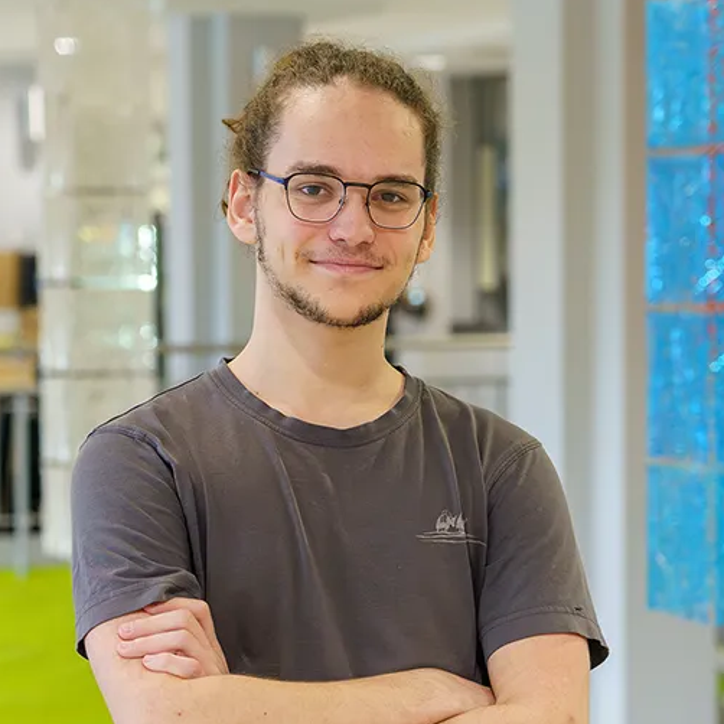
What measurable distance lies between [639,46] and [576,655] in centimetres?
550

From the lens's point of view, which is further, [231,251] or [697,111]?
[231,251]

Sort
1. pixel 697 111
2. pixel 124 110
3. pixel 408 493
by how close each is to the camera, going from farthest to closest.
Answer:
pixel 124 110
pixel 697 111
pixel 408 493

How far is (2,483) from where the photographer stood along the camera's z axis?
9499mm

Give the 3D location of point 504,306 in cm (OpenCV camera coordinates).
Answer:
(117, -46, 1476)

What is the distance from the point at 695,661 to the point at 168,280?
4623 millimetres

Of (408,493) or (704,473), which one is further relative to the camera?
(704,473)

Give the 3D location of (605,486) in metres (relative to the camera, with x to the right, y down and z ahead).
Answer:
(0.97, 0.50, 7.18)

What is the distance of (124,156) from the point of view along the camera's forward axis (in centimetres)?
662

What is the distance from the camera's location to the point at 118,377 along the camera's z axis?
6.90 meters

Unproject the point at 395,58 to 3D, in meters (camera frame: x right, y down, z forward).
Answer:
(0.04, -0.32, 1.90)

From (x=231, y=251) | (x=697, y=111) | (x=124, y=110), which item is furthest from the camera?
(x=231, y=251)

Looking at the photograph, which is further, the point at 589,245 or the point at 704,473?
the point at 589,245

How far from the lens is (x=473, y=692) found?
1748 mm

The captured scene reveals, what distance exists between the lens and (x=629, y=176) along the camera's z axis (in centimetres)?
702

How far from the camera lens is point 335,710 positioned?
165 centimetres

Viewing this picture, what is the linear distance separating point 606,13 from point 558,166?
24.5 inches

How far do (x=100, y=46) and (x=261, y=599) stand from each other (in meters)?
5.01

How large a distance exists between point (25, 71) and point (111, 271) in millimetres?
6524

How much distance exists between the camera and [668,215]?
5.54 meters

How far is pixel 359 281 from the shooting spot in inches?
69.6

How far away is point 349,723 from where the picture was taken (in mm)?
1646

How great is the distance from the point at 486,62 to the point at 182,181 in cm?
370
